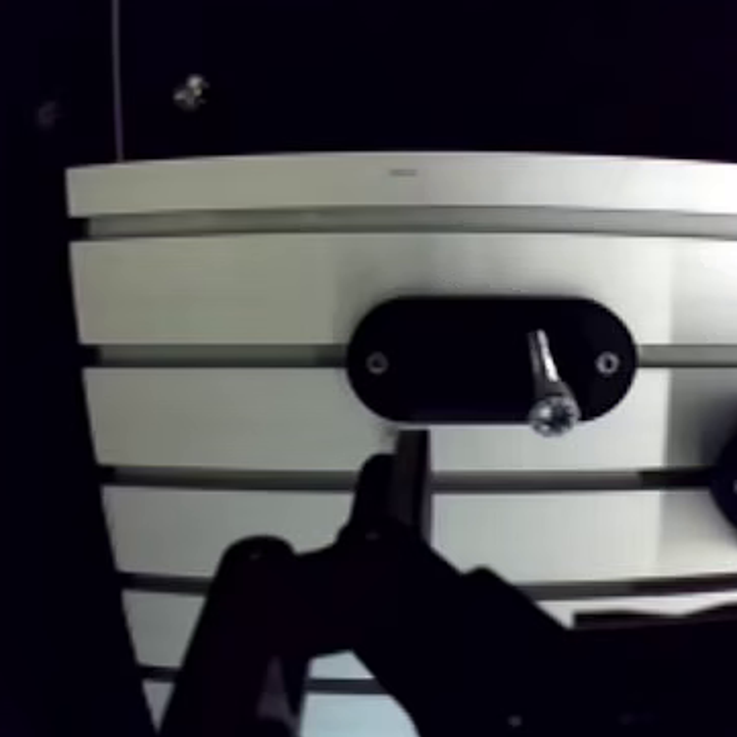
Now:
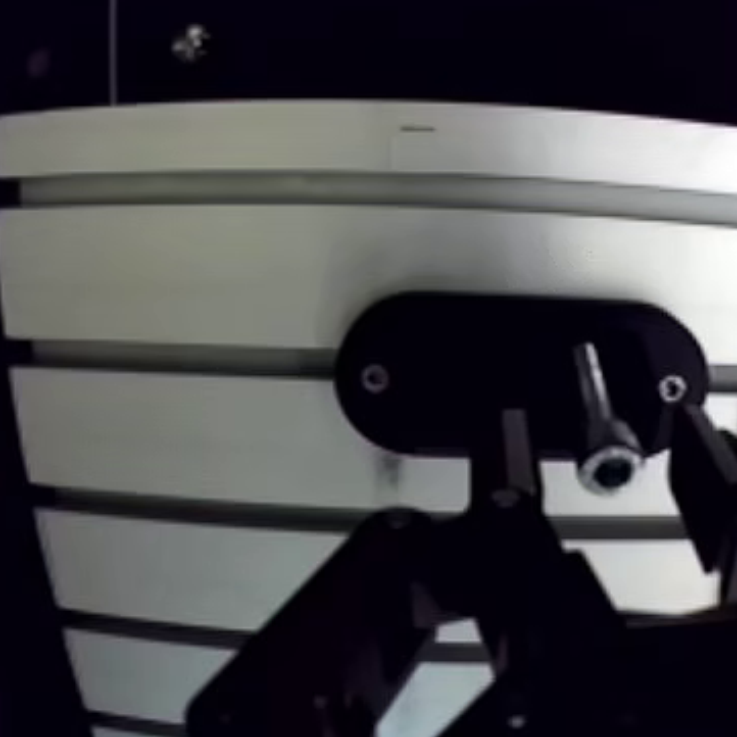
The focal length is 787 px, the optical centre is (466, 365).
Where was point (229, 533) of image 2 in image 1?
[264, 498]
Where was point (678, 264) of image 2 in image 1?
[613, 267]
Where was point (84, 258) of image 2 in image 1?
[145, 278]
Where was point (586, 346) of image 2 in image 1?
[538, 332]
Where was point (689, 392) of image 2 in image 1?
[621, 366]
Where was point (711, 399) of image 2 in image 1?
[641, 371]
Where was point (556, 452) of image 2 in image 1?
[521, 417]
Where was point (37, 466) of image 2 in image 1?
[104, 449]
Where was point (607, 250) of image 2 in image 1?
[556, 258]
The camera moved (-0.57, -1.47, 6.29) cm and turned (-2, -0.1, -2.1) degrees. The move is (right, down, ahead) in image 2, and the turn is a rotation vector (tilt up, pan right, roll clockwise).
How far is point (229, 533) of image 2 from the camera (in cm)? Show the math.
Same point in image 1: (264, 498)
Lens distortion: too large to triangulate
Estimated depth ≈ 23.7 cm
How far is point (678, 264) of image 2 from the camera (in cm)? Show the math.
Same point in image 1: (613, 267)
Lens distortion: too large to triangulate
Estimated depth ≈ 21.5 cm
